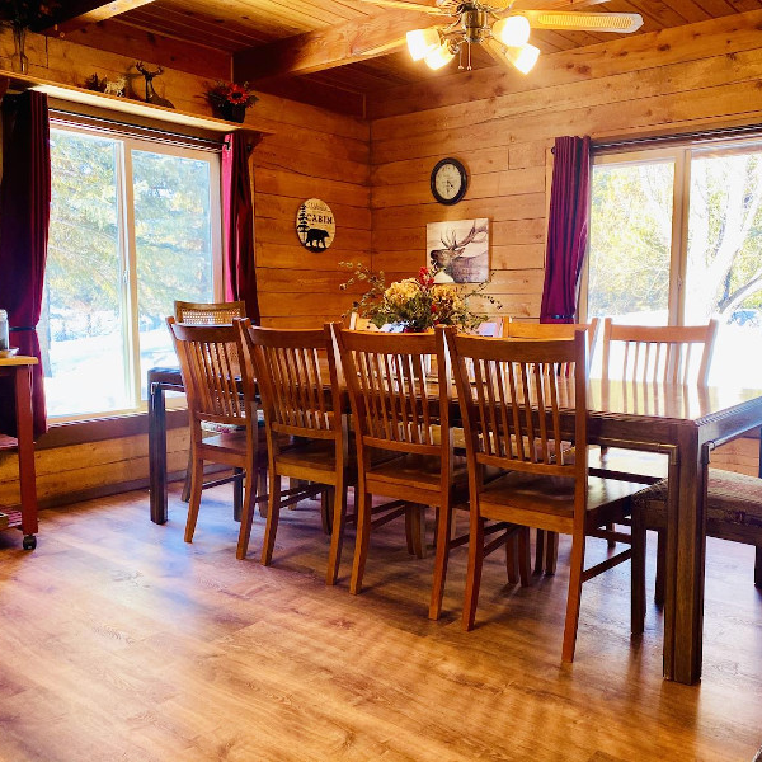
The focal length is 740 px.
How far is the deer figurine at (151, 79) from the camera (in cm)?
414.8
